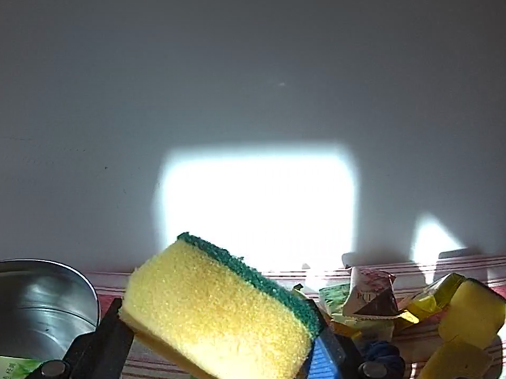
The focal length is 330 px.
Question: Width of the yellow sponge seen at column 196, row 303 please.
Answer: Side to side, the width of the yellow sponge seen at column 196, row 303 is about 3.6 centimeters.

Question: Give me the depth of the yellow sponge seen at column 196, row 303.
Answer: Seen from the camera, the yellow sponge seen at column 196, row 303 lies at a depth of 9.1 centimeters.

